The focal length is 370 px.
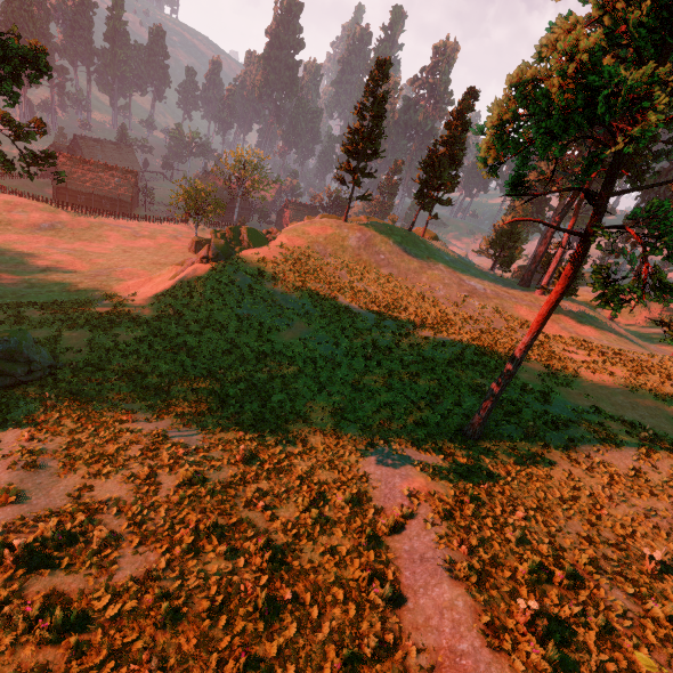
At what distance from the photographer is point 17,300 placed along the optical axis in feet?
101

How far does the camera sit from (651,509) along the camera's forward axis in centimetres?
1409

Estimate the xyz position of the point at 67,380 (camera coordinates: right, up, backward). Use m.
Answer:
(-15.32, -2.49, -20.79)

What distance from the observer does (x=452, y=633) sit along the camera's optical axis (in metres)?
8.25

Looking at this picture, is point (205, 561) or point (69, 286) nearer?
point (205, 561)

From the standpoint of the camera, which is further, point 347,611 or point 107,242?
point 107,242

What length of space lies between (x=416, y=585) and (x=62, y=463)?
12.9 metres

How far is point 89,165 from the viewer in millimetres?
66788

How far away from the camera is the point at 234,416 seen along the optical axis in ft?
60.9

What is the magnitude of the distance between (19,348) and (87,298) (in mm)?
14226

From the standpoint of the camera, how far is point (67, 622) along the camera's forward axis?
7.31 m

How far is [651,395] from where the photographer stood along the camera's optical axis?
23544 millimetres

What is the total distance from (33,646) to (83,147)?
9843 cm

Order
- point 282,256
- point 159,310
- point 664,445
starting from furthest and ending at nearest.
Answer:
1. point 282,256
2. point 159,310
3. point 664,445

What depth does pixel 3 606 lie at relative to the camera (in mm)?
7489

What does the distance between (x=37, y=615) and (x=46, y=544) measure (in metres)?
2.12

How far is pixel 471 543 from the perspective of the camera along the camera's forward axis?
1076 centimetres

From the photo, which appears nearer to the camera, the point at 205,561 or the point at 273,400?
the point at 205,561

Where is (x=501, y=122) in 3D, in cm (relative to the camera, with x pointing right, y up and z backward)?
(494, 642, -1090)

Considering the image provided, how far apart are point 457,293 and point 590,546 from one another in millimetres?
28467

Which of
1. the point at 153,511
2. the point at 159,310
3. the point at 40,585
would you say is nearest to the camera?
the point at 40,585

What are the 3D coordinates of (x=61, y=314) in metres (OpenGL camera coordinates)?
(-21.90, 1.78, -28.93)

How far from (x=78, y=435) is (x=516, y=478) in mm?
18731
